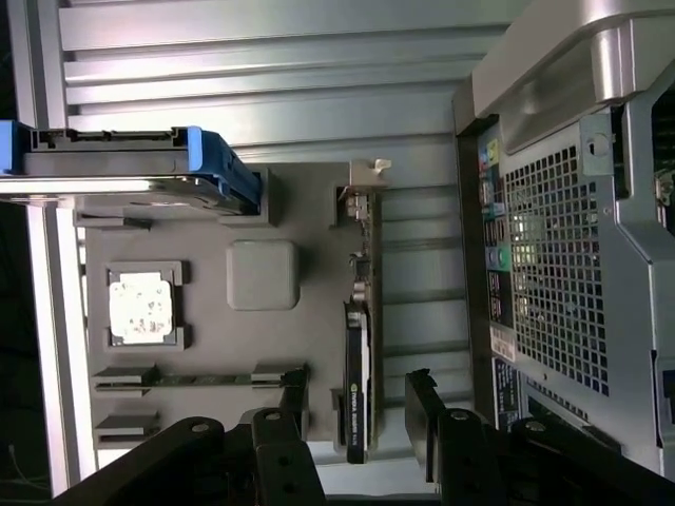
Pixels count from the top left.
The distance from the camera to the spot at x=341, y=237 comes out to 0.309 m.
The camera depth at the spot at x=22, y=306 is 1.143 m.
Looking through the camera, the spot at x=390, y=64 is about 0.311 m away.
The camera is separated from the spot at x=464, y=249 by 0.298 m.
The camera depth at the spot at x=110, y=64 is 0.310 m.
